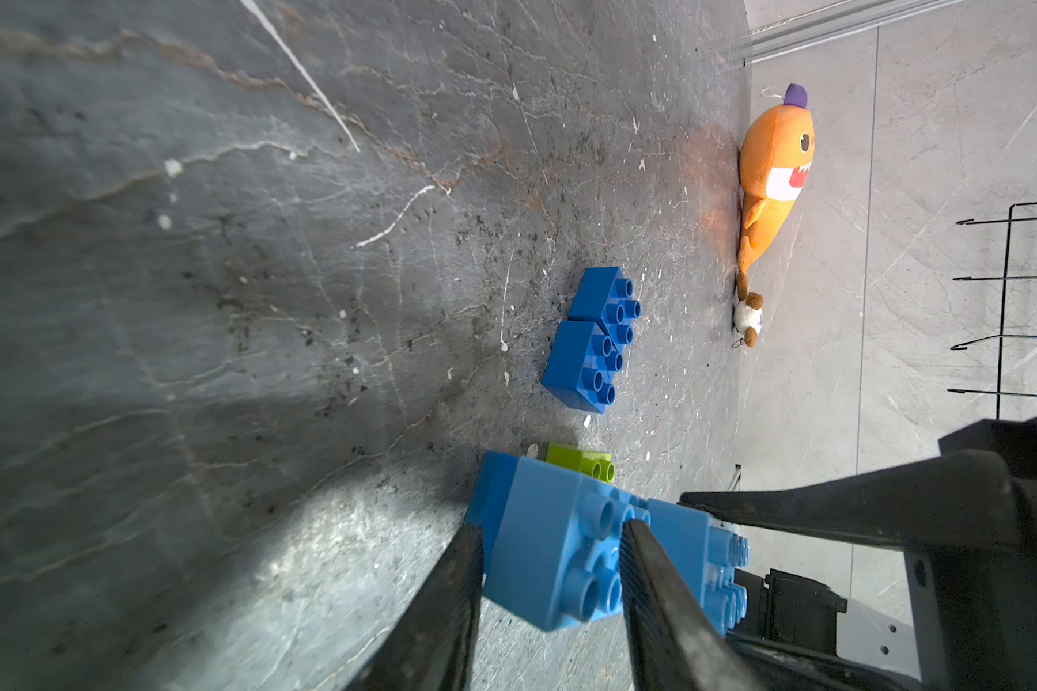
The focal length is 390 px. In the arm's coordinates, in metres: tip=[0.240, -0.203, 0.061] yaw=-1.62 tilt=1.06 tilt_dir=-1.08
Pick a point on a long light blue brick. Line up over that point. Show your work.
Long light blue brick: at (540, 557)
Where the gripper would land: (551, 549)
Offset right in the picture ≈ -0.006 m
Offset up in the picture ≈ 0.001 m
Picture right, in the arm's axes = (cos(yaw), sin(yaw)) = (cos(-1.62), sin(-1.62)) = (-0.049, -0.999)
Picture up, in the arm's axes = (-sin(yaw), cos(yaw)) = (0.999, -0.049)
Move = offset right * picture right + offset up * picture up = -0.006 * (-0.049, -0.999) + 0.001 * (0.999, -0.049) = (0.001, 0.006) m
Goal = tip + move = (0.240, -0.203) + (0.001, 0.006) = (0.241, -0.197) m
Distance to move = sqrt(0.001^2 + 0.006^2) = 0.006 m
Lined up before moving (within 0.02 m)? 0.006 < 0.02, so yes
